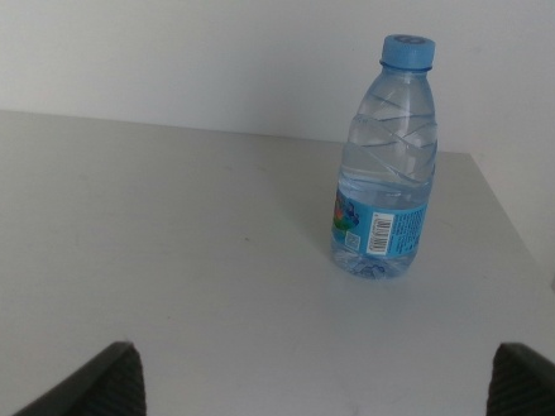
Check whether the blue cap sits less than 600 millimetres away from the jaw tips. yes
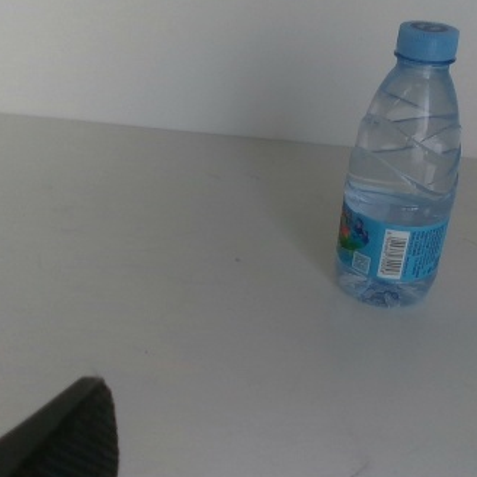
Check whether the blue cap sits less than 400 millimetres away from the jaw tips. yes
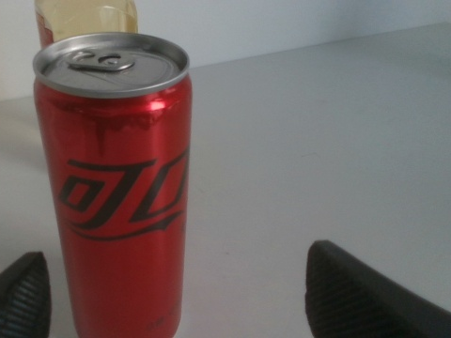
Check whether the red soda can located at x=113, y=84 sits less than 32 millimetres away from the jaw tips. no
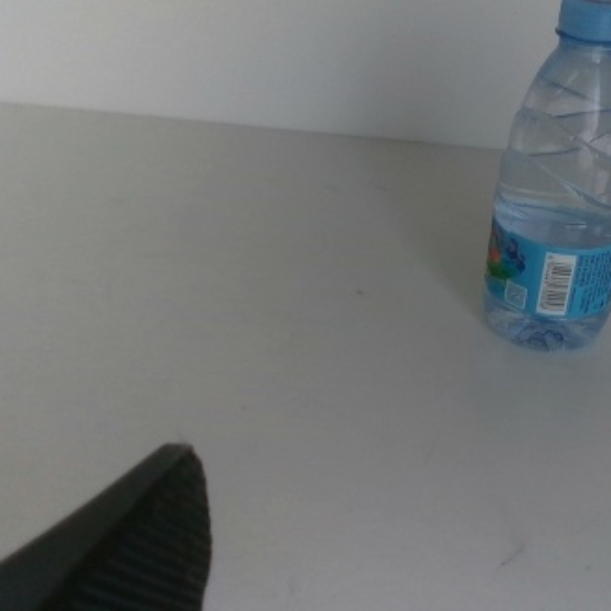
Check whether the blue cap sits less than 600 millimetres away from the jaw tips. yes
